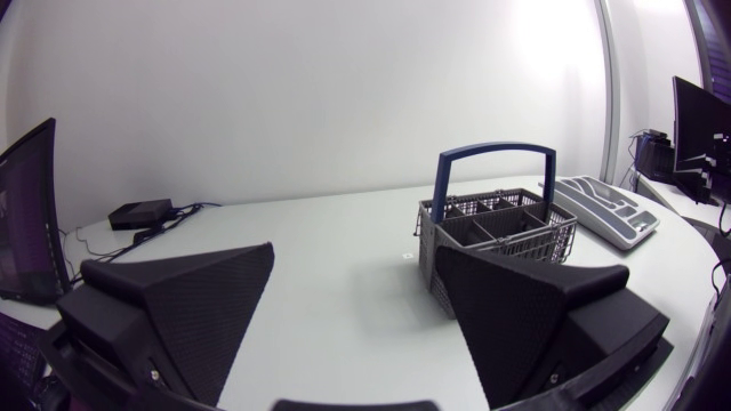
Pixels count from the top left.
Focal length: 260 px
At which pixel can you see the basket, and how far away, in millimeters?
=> (497, 223), 346 mm
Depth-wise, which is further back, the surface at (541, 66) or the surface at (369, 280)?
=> surface at (541, 66)
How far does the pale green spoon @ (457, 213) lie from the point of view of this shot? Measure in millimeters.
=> not in frame
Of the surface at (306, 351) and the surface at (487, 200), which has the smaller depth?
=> surface at (306, 351)
